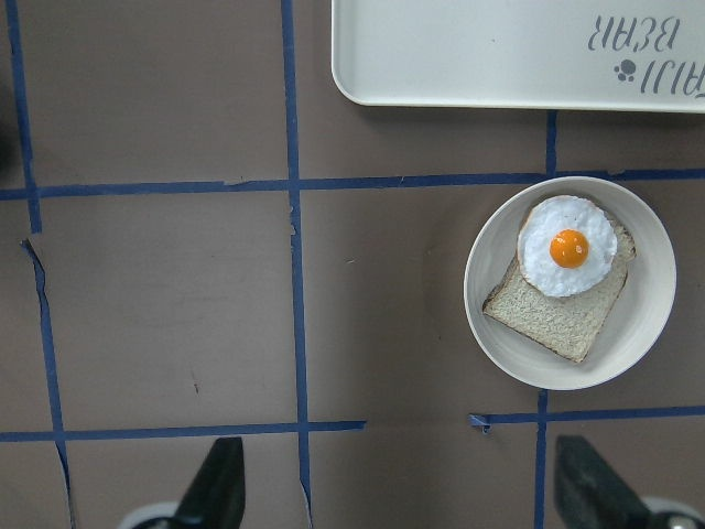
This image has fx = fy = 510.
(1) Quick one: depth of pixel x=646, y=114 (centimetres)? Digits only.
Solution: 47.7
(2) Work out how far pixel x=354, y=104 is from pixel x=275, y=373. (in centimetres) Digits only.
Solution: 26.7
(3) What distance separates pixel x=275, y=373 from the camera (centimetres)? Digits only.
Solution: 50.3
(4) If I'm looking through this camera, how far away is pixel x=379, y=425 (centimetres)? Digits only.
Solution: 51.3
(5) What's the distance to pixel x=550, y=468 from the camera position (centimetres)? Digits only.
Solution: 52.5
